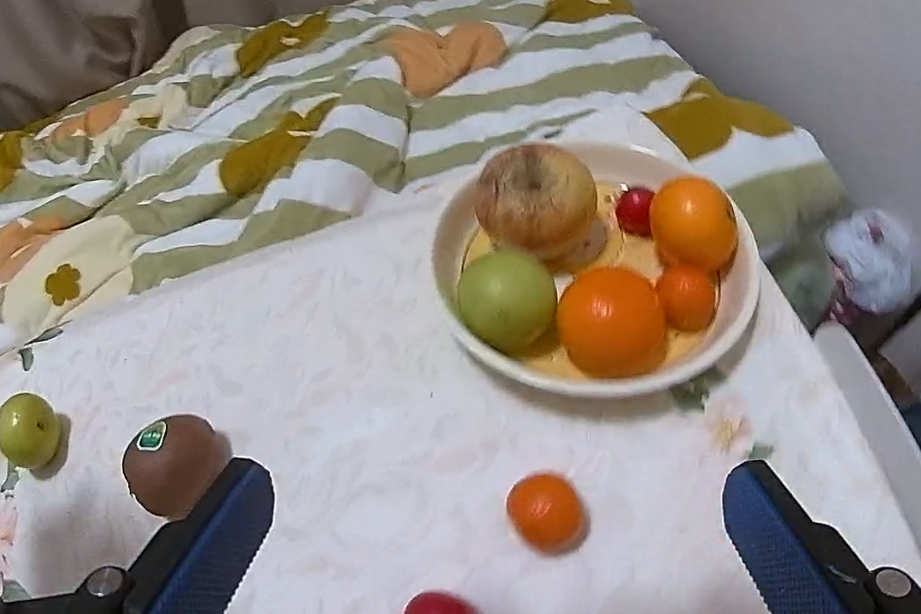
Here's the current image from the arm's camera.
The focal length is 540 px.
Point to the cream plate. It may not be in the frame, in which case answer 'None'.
column 744, row 321
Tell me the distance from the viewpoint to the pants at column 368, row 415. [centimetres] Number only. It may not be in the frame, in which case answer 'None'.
None
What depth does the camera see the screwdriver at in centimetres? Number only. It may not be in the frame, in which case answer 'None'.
None
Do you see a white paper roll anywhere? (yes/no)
No
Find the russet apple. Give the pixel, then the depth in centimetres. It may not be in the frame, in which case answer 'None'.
column 535, row 198, 29.7 centimeters
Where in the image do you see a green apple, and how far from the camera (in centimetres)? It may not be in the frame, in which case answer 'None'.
column 507, row 288, 27.2 centimeters
